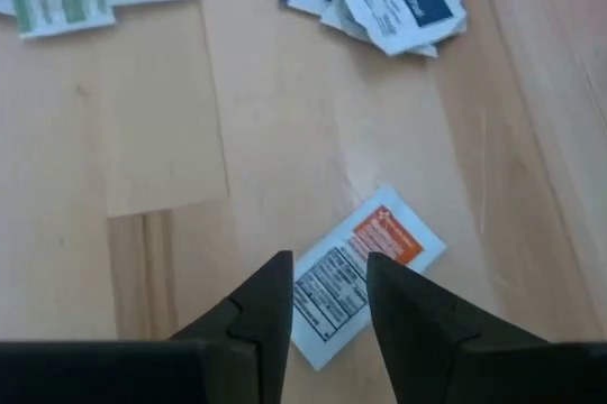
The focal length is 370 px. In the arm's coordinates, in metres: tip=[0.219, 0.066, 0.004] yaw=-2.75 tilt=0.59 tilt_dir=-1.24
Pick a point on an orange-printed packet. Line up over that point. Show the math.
Orange-printed packet: pixel (383, 229)
Going straight down, the gripper lands at: (324, 266)
Offset right in the picture ≈ 0.021 m
Offset up in the picture ≈ 0.013 m
Picture right, in the arm's axes = (cos(yaw), sin(yaw)) = (cos(-2.75), sin(-2.75)) = (-0.924, -0.382)
Picture up, in the arm's axes = (-sin(yaw), cos(yaw)) = (0.382, -0.924)
Move = offset right · picture right + offset up · picture up = 0.021 · (-0.924, -0.382) + 0.013 · (0.382, -0.924) = (-0.014, -0.020) m
New position = tip + move = (0.219, 0.066) + (-0.014, -0.020) = (0.205, 0.046) m
Length of the move = √((-0.014)² + (-0.020)²) = 0.024 m
Lined up already (within 0.02 m)? 0.024 ≥ 0.02, so no
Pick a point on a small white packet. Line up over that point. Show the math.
Small white packet: pixel (406, 24)
Going straight down, the gripper lands at: (324, 266)
Offset right in the picture ≈ 0.033 m
Offset up in the picture ≈ 0.093 m
Picture right, in the arm's axes = (cos(yaw), sin(yaw)) = (cos(-2.75), sin(-2.75)) = (-0.924, -0.382)
Picture up, in the arm's axes = (-sin(yaw), cos(yaw)) = (0.382, -0.924)
Move = offset right · picture right + offset up · picture up = 0.033 · (-0.924, -0.382) + 0.093 · (0.382, -0.924) = (0.005, -0.099) m
New position = tip + move = (0.219, 0.066) + (0.005, -0.099) = (0.224, -0.033) m
Length of the move = √(0.005² + (-0.099)²) = 0.099 m
Lined up already (within 0.02 m)? 0.099 ≥ 0.02, so no
